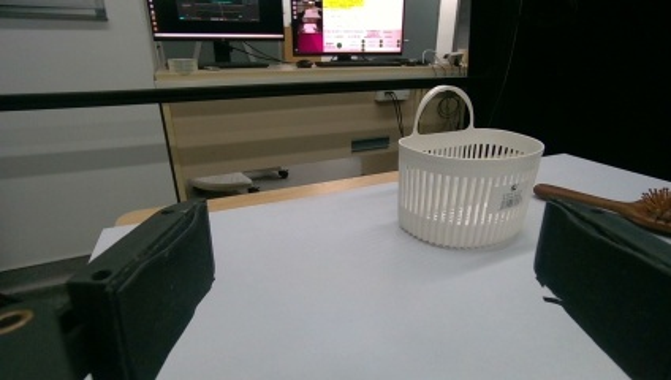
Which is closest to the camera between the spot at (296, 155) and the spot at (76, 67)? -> The spot at (76, 67) is nearer the lens.
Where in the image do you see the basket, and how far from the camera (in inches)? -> (467, 190), 13.1 inches
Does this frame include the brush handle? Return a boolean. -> True
